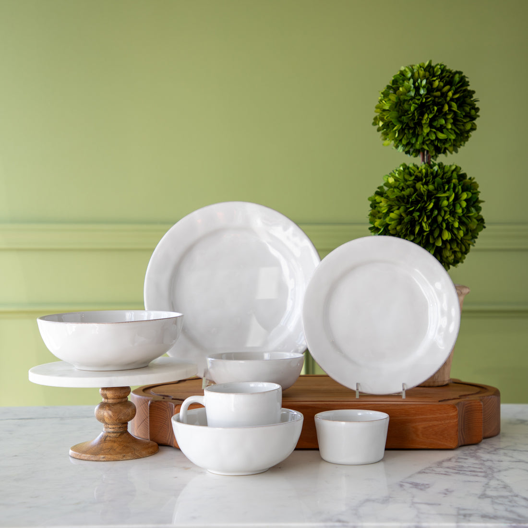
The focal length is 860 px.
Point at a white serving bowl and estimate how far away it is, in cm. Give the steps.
Pixel: (110, 337)
Endpoints: (42, 338), (178, 335)
Size in the image = √((178 - 42)² + (338 - 335)²) = 136 px
True size ≈ 18.9 cm
Depth = focal length · true size / size in the image = 860 · 18.9 / 136 = 119.5 cm
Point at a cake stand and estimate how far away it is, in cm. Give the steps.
Pixel: (113, 402)
Endpoints: (30, 380), (194, 374)
Size in the image = √((194 - 30)² + (380 - 374)²) = 164 px
True size ≈ 23.7 cm
Depth = focal length · true size / size in the image = 860 · 23.7 / 164 = 124.3 cm
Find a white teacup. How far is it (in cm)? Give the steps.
Pixel: (238, 404)
Endpoints: (180, 407), (282, 401)
Size in the image = √((282 - 180)² + (407 - 401)²) = 102 px
True size ≈ 13.4 cm
Depth = focal length · true size / size in the image = 860 · 13.4 / 102 = 113.0 cm
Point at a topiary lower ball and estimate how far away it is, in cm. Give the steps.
Pixel: (429, 209)
Endpoints: (376, 190), (484, 228)
Size in the image = √((484 - 376)² + (228 - 190)²) = 114 px
True size ≈ 18.8 cm
Depth = focal length · true size / size in the image = 860 · 18.8 / 114 = 141.8 cm
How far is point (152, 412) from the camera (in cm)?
130.7
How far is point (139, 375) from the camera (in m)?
1.189
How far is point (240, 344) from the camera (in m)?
1.470
